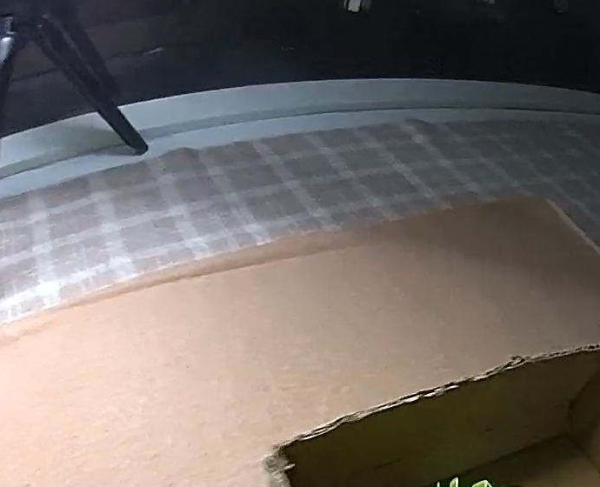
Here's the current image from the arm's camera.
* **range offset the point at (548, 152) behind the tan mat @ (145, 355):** 263 mm
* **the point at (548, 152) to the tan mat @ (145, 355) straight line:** 460 mm
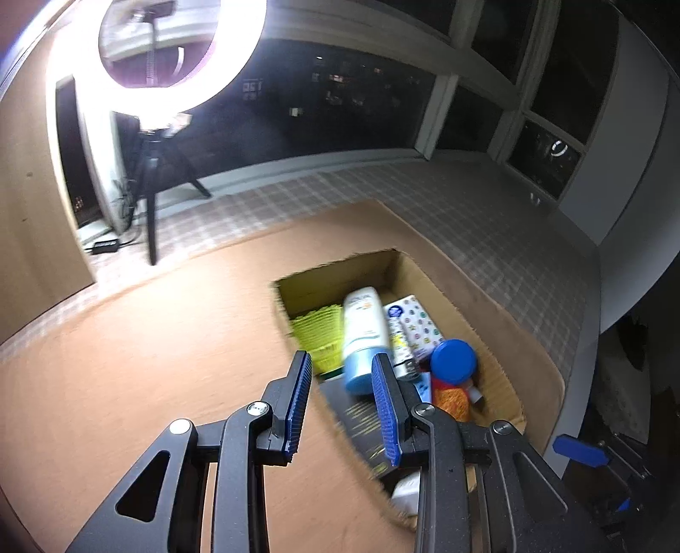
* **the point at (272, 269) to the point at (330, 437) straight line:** 234 mm
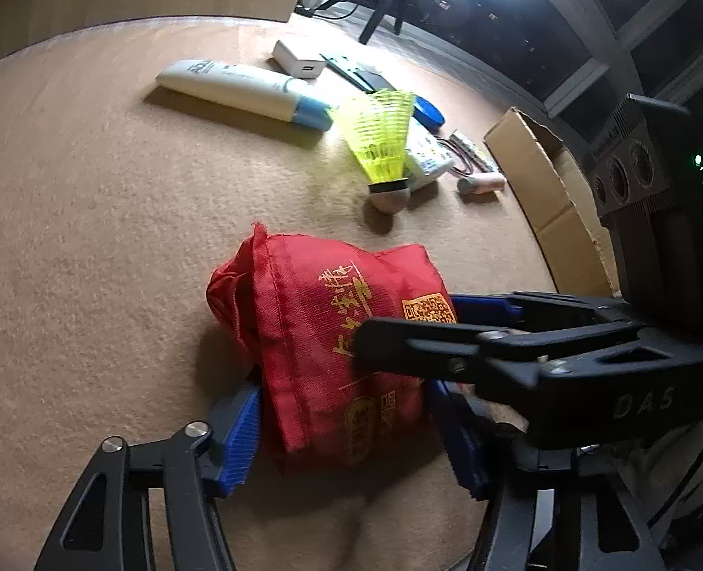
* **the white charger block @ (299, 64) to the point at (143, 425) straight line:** 303 mm
